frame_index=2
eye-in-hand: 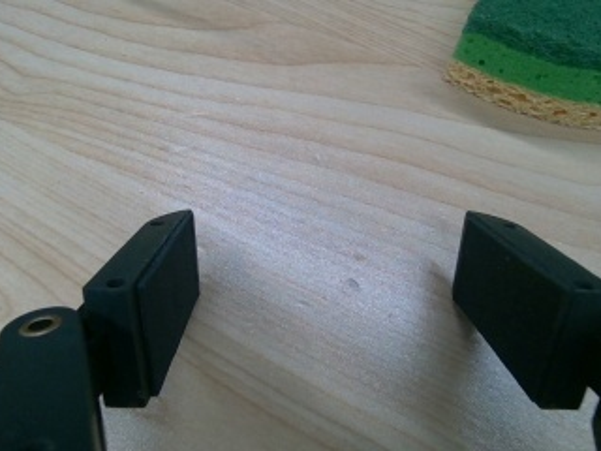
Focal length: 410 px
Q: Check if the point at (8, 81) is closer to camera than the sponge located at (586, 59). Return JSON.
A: {"answer": false}
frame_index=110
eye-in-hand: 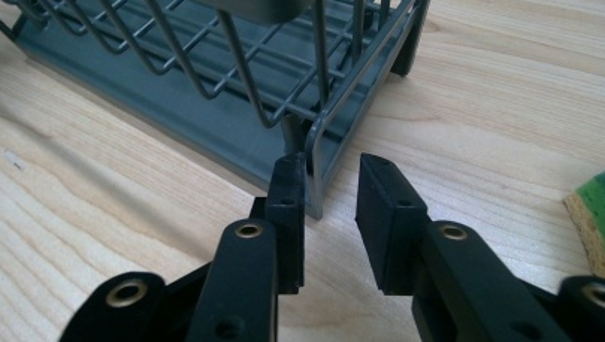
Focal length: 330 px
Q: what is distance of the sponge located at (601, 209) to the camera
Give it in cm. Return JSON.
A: {"answer_cm": 11}
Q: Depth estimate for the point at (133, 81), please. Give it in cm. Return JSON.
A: {"answer_cm": 17}
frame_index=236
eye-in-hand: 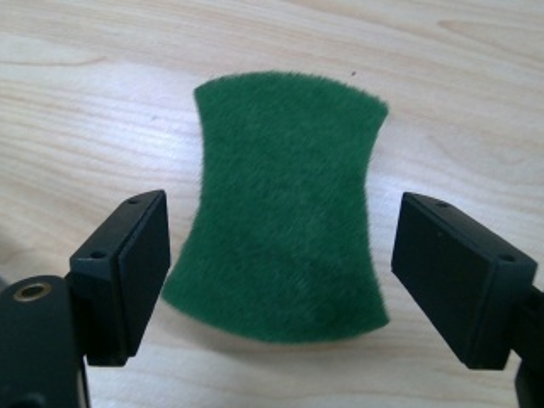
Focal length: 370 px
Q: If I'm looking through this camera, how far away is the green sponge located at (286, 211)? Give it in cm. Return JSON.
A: {"answer_cm": 13}
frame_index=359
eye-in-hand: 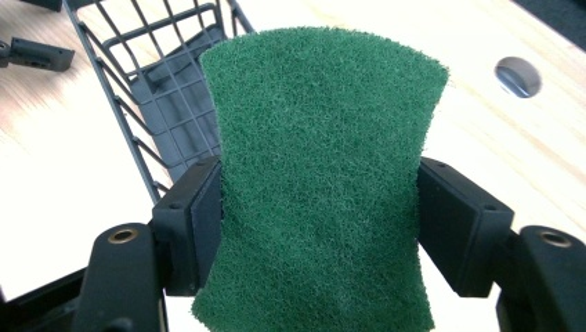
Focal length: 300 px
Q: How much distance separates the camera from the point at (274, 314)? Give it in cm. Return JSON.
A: {"answer_cm": 8}
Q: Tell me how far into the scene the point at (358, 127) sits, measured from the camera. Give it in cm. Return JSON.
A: {"answer_cm": 8}
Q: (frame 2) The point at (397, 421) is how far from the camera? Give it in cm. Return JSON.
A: {"answer_cm": 9}
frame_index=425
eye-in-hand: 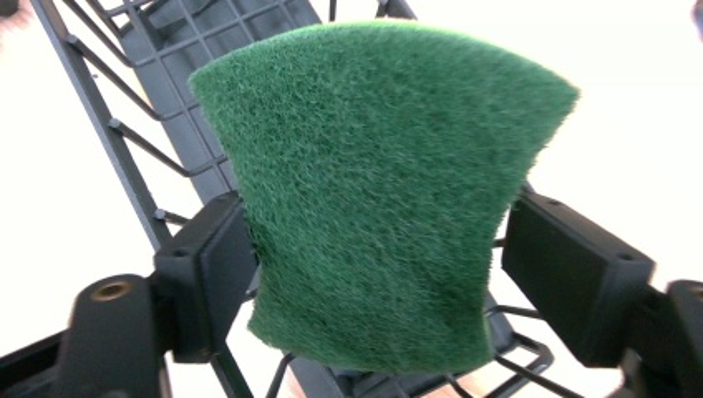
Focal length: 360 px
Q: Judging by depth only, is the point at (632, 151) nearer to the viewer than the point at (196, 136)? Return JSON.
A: {"answer": false}
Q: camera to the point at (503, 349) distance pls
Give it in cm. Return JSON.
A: {"answer_cm": 15}
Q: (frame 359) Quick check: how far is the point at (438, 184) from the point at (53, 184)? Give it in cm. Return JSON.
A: {"answer_cm": 28}
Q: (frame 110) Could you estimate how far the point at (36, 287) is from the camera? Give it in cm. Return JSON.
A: {"answer_cm": 14}
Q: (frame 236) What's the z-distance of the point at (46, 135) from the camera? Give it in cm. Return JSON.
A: {"answer_cm": 17}
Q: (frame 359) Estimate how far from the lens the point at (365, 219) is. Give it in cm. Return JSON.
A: {"answer_cm": 8}
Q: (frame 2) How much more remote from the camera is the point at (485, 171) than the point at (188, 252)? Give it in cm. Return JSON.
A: {"answer_cm": 4}
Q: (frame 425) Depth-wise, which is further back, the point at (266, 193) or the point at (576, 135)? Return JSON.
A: {"answer": "point at (576, 135)"}
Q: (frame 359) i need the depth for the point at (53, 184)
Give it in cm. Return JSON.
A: {"answer_cm": 24}
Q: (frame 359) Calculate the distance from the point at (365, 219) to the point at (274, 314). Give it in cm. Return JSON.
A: {"answer_cm": 4}
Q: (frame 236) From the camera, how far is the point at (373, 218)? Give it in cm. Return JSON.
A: {"answer_cm": 16}
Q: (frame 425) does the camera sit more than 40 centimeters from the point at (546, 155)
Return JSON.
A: {"answer": false}
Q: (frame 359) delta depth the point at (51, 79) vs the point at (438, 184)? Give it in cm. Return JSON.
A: {"answer_cm": 19}
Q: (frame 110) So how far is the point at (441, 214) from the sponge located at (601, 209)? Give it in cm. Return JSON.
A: {"answer_cm": 5}
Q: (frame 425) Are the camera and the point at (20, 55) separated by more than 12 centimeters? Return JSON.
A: {"answer": true}
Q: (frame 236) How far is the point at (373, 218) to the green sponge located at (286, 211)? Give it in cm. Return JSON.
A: {"answer_cm": 5}
